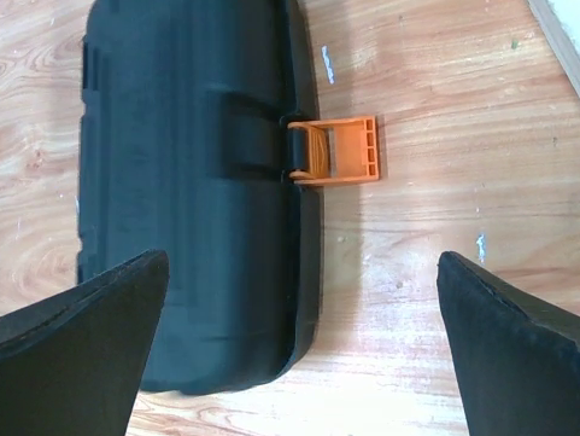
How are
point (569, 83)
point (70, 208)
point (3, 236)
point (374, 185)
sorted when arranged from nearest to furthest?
point (569, 83) → point (374, 185) → point (70, 208) → point (3, 236)

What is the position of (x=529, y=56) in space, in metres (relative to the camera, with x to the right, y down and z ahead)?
(0.119, -0.080, 0.221)

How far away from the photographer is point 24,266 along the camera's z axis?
0.448 m

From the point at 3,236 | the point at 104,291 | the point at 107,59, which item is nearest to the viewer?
the point at 104,291

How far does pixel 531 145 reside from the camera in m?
0.219

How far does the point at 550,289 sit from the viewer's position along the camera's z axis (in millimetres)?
210

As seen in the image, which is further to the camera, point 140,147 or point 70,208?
point 70,208

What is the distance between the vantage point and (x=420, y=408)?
0.239 m

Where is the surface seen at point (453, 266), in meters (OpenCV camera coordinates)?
(0.047, 0.014, 0.132)

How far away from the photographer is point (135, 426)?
35.1 cm

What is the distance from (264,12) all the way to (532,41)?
5.53 inches

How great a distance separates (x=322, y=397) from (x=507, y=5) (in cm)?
23.5

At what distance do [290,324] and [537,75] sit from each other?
175 millimetres

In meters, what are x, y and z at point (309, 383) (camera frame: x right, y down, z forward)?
(0.012, 0.096, 0.276)

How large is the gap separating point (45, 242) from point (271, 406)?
270 millimetres

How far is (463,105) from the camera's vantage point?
0.238m

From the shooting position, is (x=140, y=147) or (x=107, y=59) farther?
(x=107, y=59)

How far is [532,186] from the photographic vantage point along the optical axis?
0.713 ft

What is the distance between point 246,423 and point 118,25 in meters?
0.259

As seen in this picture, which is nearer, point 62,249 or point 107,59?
point 107,59

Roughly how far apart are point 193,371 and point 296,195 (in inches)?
3.99

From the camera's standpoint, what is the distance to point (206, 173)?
237 mm

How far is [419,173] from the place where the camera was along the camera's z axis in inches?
9.80
